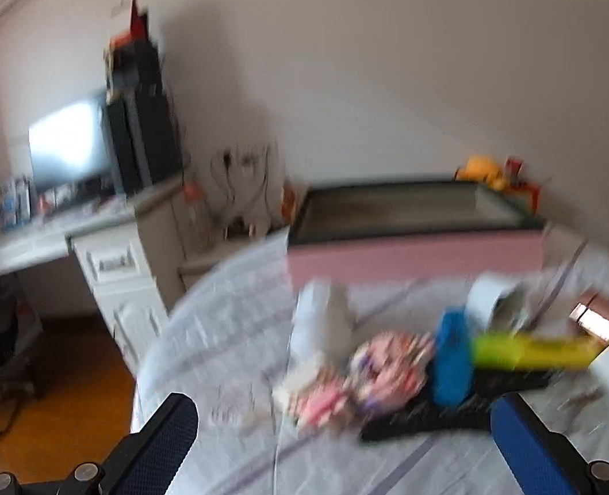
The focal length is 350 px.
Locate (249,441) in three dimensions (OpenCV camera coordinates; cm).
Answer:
(-3.7, 11.9, 19.6)

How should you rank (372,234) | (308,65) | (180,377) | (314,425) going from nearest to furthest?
1. (314,425)
2. (180,377)
3. (372,234)
4. (308,65)

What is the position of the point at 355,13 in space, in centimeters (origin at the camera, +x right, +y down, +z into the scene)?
(17.5, -95.4, 119.7)

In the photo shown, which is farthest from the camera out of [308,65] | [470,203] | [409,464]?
[308,65]

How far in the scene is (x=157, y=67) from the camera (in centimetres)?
120.4

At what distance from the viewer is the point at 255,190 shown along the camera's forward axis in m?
1.479

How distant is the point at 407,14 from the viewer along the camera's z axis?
1.176m

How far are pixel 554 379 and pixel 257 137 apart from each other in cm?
138.2

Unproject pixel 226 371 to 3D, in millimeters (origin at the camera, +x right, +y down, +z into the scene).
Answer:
(-63, 96, 264)

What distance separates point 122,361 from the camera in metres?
1.442

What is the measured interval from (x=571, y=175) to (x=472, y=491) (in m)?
1.757

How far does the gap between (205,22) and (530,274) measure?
1497 mm

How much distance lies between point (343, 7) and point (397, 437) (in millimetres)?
1488

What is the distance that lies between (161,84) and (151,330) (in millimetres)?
955

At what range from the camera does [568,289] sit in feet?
0.941

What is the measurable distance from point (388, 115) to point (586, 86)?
1.029m

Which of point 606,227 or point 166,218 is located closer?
point 166,218

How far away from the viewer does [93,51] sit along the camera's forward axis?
50.38 inches

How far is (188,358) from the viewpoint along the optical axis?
28.4cm

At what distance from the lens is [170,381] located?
0.260m

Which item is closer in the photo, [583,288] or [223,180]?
[583,288]

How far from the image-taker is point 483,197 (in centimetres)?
50.1

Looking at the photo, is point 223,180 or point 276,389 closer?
point 276,389
